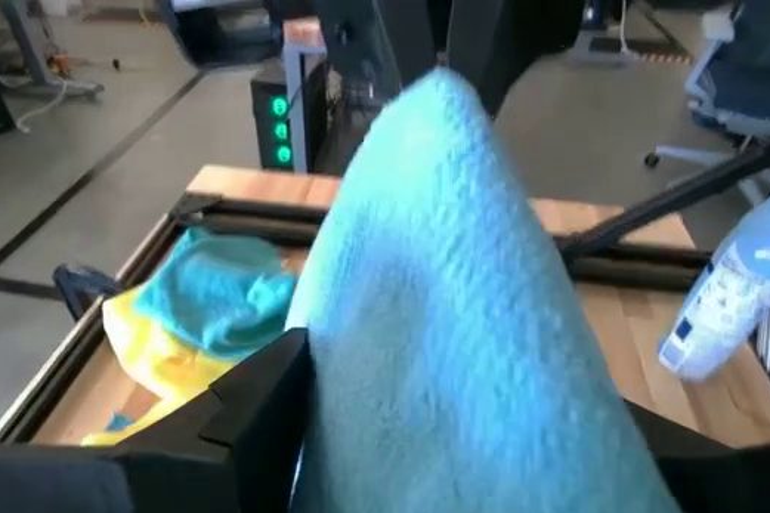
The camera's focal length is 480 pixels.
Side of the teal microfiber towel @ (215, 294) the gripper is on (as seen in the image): right
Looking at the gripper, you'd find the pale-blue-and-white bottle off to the right in this shot.
